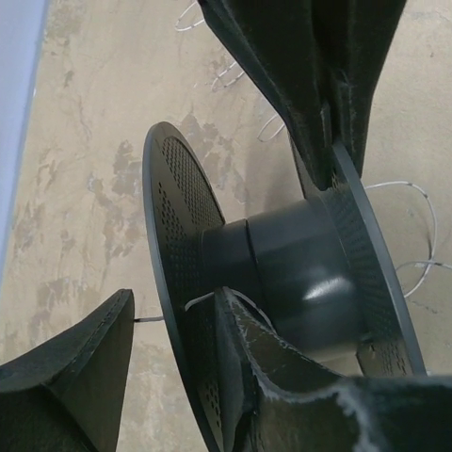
If you cut the photo in half but wanted to keep the hub at pixel (298, 263), which half would you keep, left or right?
A) right
B) left
Answer: A)
Which is nearer the left edge of the frame, the hub at pixel (298, 263) or the perforated flange at pixel (171, 216)?
A) the hub
B) the perforated flange
Answer: B)
